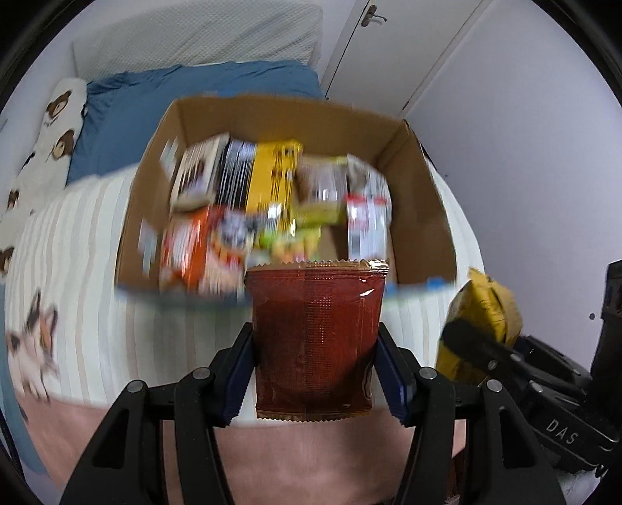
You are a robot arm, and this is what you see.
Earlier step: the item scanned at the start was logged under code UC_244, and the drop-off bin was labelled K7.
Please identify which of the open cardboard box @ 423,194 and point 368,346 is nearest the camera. point 368,346
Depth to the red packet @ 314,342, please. 9.5 cm
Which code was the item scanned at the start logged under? The item scanned at the start was logged under code UC_244.
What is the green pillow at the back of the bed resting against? The pillow at the back of the bed is blue, not green, and it rests near a pale headboard.
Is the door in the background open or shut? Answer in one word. Shut
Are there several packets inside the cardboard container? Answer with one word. Yes
